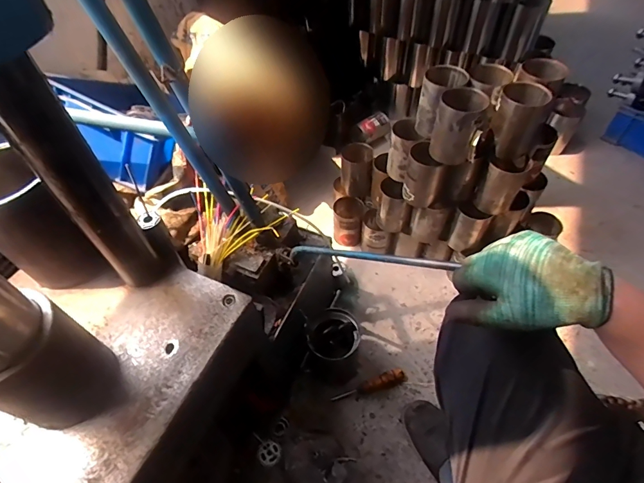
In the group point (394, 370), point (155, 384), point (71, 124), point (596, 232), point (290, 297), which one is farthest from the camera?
point (596, 232)

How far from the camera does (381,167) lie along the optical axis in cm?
101.1

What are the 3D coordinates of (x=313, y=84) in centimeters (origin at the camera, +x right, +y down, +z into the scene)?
(-3.1, -55.8, 135.4)

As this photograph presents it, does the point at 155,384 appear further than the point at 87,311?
No

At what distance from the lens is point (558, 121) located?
4.335 feet

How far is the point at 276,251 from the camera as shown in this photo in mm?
742

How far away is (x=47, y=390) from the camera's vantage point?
1.381ft

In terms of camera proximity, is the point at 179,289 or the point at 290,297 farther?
the point at 290,297

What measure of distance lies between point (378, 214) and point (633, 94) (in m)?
1.009

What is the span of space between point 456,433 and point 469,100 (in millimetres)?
617

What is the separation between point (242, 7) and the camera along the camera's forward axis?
1.315m

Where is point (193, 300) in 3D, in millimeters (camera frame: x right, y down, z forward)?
(-195, 89, 577)

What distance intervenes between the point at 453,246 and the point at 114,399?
815 millimetres

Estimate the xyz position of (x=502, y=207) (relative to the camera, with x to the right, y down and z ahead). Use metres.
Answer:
(0.416, -0.079, 0.877)

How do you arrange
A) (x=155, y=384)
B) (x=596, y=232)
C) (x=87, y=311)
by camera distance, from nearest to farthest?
(x=155, y=384) < (x=87, y=311) < (x=596, y=232)

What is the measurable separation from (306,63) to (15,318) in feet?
3.967

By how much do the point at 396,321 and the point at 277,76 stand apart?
929 millimetres

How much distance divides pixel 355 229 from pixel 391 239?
0.111 meters

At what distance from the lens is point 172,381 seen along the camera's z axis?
502mm

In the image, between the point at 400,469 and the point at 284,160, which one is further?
the point at 284,160

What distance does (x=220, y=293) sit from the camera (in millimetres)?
583

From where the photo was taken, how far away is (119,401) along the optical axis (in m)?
0.489

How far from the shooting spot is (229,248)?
72.8 cm
